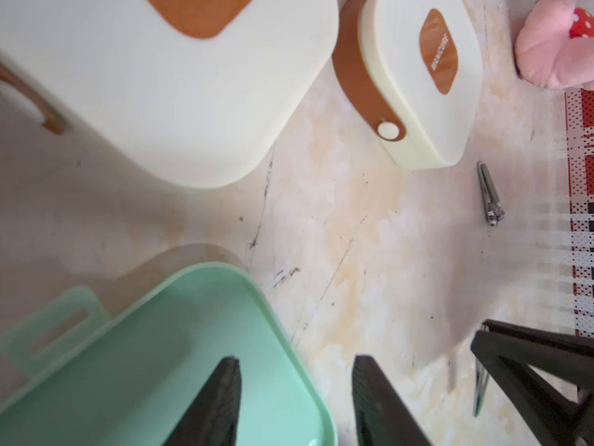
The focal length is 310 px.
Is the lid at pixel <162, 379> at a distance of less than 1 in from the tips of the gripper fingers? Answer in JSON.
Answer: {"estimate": false}
